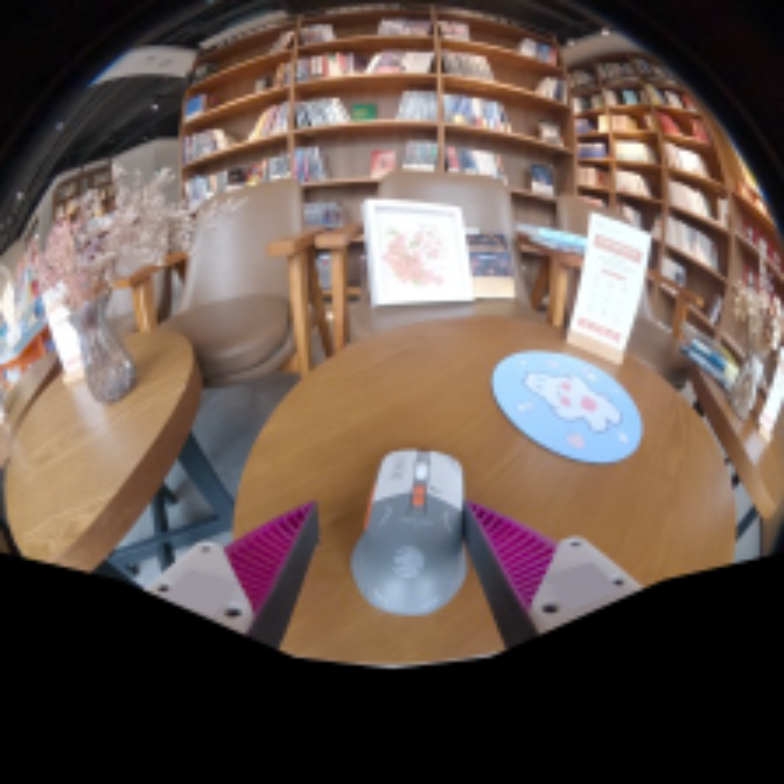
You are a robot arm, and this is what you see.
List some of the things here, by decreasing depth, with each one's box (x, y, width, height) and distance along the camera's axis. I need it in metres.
book: [371, 150, 25, 28]; 1.540 m
book: [528, 164, 25, 32]; 1.445 m
brown leather armchair: [116, 178, 216, 207]; 0.920 m
brown leather armchair: [315, 172, 227, 178]; 0.838 m
book: [466, 231, 48, 67]; 0.831 m
white picture frame: [364, 200, 108, 108]; 0.754 m
white desk calendar: [567, 214, 84, 150]; 0.333 m
round blue mouse pad: [494, 354, 150, 108]; 0.308 m

